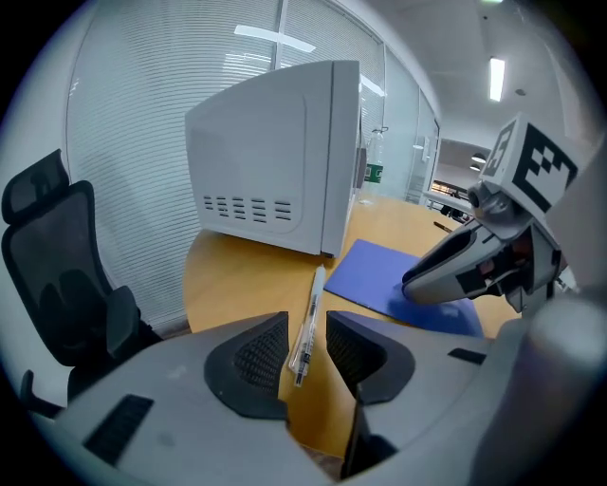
estimated depth of the spot at pixel (321, 234):
17.8 cm
line length the spot at pixel (260, 285) to the white microwave at (276, 160):
15.1 cm
which nearer the spot at pixel (386, 184) vs the white microwave at (276, 160):
the white microwave at (276, 160)
range to the spot at pixel (250, 130):
14.4 cm
